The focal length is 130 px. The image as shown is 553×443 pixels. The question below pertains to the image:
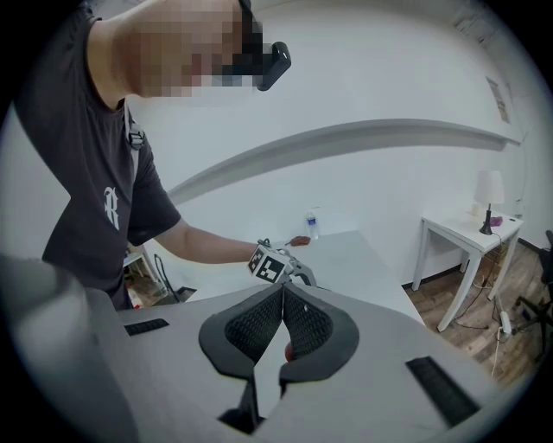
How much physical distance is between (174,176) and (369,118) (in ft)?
4.936

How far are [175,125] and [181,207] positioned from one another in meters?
0.770

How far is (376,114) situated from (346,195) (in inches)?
21.74

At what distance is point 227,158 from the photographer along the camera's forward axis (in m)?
0.793

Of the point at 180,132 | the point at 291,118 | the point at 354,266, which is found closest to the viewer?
the point at 354,266

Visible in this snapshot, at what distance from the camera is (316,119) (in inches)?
24.41

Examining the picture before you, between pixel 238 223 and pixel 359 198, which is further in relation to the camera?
pixel 238 223

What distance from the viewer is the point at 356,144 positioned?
701mm

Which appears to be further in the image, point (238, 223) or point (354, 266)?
point (238, 223)

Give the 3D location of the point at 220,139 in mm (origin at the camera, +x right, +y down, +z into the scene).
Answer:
(-387, -542, 761)

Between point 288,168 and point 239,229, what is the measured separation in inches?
24.77

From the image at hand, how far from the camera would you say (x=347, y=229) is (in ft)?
2.914

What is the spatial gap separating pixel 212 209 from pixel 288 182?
27.14 inches

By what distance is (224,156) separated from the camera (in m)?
0.794

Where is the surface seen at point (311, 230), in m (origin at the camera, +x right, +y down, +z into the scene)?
(0.242, 0.077, 0.924)

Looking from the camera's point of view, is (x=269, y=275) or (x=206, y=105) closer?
(x=269, y=275)

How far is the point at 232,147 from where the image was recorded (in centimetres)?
76.4

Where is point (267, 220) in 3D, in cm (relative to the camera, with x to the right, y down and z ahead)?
(-8.1, 0.3, 99.9)

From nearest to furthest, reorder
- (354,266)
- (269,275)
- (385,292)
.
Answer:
(269,275)
(385,292)
(354,266)

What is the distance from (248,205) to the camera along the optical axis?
991 millimetres

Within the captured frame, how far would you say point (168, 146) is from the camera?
0.855 meters

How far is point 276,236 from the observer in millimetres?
1027

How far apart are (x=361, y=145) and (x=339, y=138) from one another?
159 millimetres
